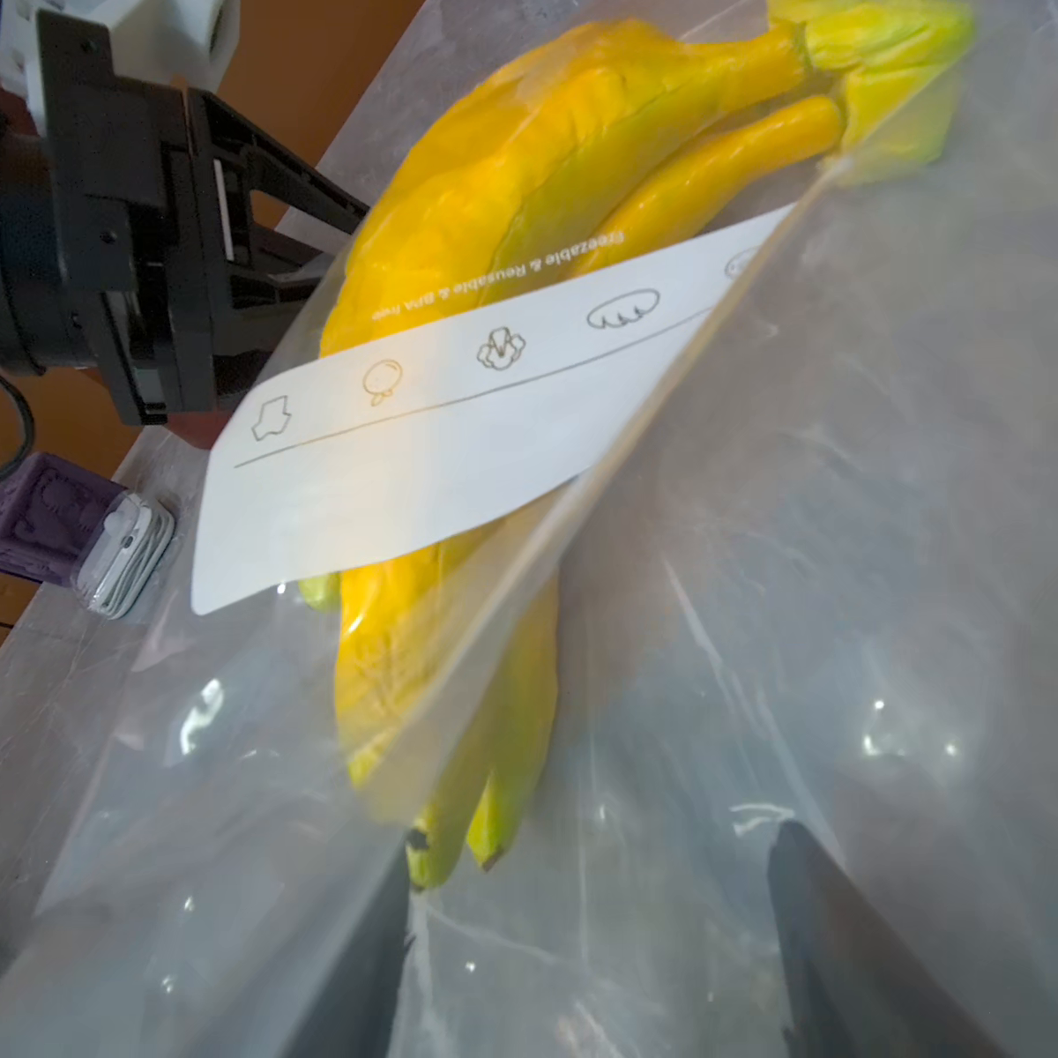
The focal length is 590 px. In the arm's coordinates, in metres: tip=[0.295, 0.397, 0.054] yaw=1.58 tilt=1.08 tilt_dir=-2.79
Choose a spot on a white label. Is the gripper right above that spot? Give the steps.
White label: at (406, 438)
Going straight down, the gripper lands at: (691, 862)
Error right in the picture ≈ -0.032 m
Error up in the picture ≈ 0.074 m
Picture right, in the arm's axes = (cos(yaw), sin(yaw)) = (cos(1.58), sin(1.58)) = (-0.009, 1.000)
Picture up, in the arm's axes = (-sin(yaw), cos(yaw)) = (-1.000, -0.009)
Move = error right × picture right + error up × picture up = -0.032 × (-0.009, 1.000) + 0.074 × (-1.000, -0.009) = (-0.074, -0.033) m
New position = tip + move = (0.295, 0.397) + (-0.074, -0.033) = (0.221, 0.364) m
Distance to move = √((-0.074)² + (-0.033)²) = 0.081 m
Lined up (within 0.02 m)? 0.081 ≥ 0.02, so no
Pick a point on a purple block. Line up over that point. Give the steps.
Purple block: at (40, 523)
Going straight down, the gripper lands at: (691, 862)
Error right in the picture ≈ -0.369 m
Error up in the picture ≈ 0.159 m
Picture right, in the arm's axes = (cos(yaw), sin(yaw)) = (cos(1.58), sin(1.58)) = (-0.009, 1.000)
Picture up, in the arm's axes = (-sin(yaw), cos(yaw)) = (-1.000, -0.009)
Move = error right × picture right + error up × picture up = -0.369 × (-0.009, 1.000) + 0.159 × (-1.000, -0.009) = (-0.156, -0.370) m
New position = tip + move = (0.295, 0.397) + (-0.156, -0.370) = (0.139, 0.027) m
Distance to move = √((-0.156)² + (-0.370)²) = 0.402 m
Lined up to begin with (within 0.02 m)? 0.402 ≥ 0.02, so no
